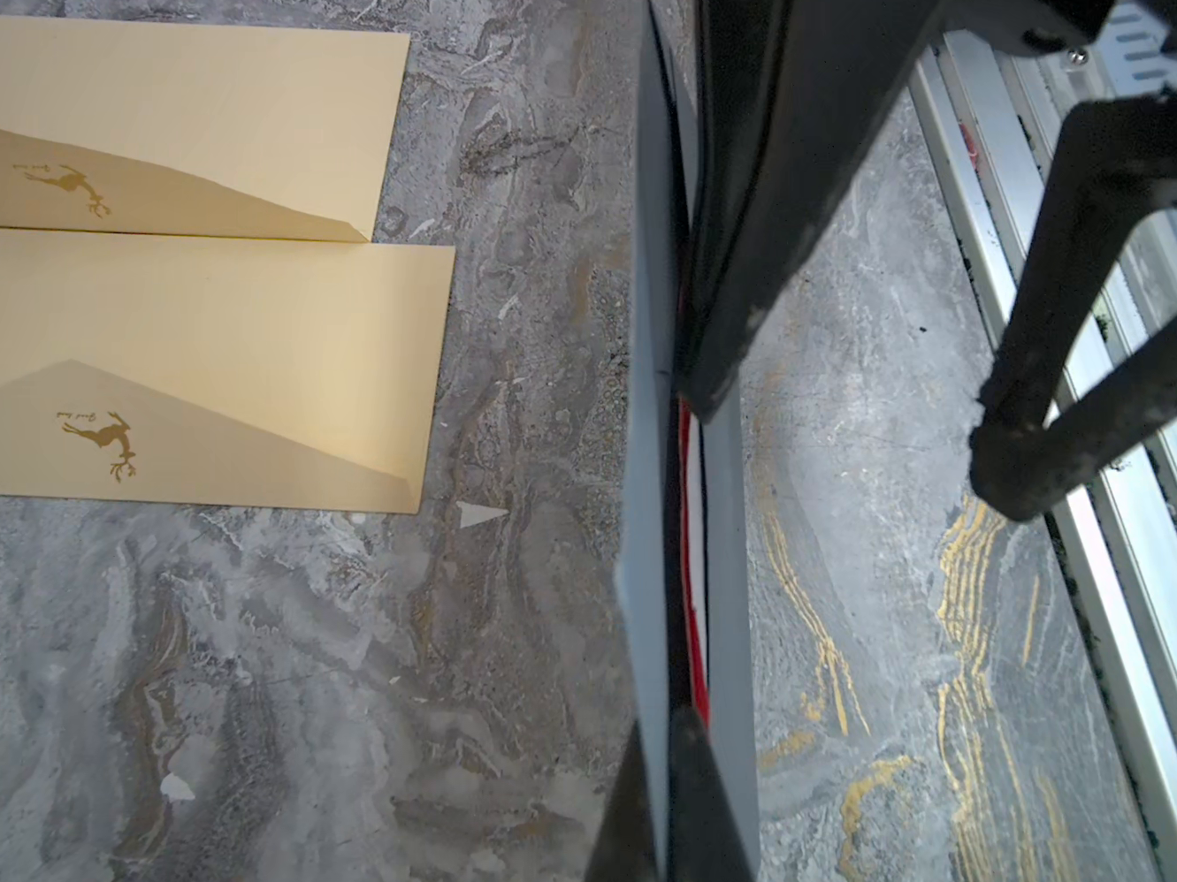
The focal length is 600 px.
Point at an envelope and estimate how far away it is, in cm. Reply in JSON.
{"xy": [198, 370], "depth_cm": 24.5}
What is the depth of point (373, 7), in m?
0.297
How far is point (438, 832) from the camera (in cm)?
20.2
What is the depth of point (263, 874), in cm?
19.9
